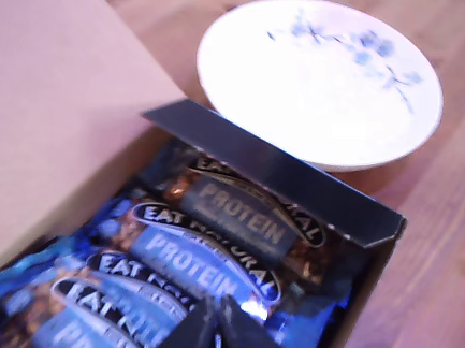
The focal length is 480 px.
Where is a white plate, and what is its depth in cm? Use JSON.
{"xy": [313, 75], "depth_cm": 42.8}
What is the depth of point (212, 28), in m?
0.408
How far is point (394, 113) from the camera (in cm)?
40.5
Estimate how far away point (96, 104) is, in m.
0.254
